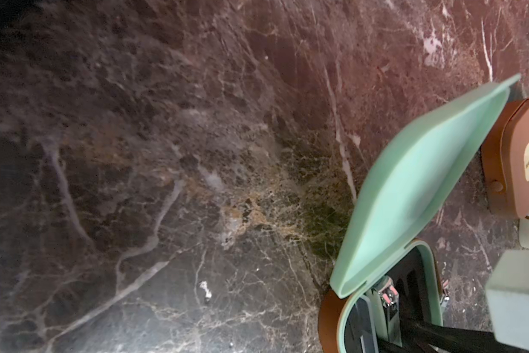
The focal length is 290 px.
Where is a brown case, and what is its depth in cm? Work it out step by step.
Position in the image: (515, 145)
Opposite edges: (512, 101), (516, 218)
Apparent span = √((516 − 512)² + (218 − 101)²) = 117 px
Physical span ≈ 12.0 cm
Depth = focal length × physical span ÷ apparent span = 290 × 12.0 ÷ 117 = 29.7 cm
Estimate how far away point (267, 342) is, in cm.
16.4
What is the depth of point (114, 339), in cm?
11.9
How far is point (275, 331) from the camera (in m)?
0.166
